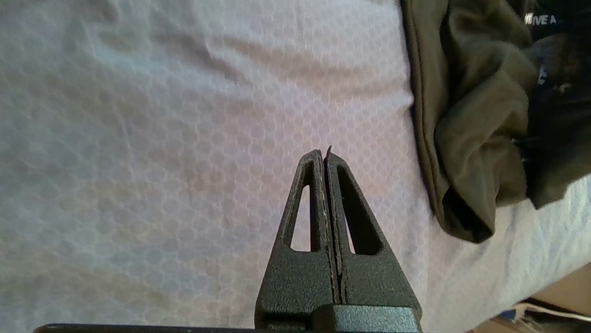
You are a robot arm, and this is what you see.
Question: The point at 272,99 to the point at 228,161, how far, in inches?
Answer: About 1.6 in.

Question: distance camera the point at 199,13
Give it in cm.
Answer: About 14.0 cm from the camera.

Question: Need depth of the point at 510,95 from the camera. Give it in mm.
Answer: Depth: 249 mm.

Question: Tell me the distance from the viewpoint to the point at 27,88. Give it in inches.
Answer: Maybe 4.5 in.

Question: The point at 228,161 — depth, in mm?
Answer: 152 mm or so.

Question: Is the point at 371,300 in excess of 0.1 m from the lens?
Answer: no

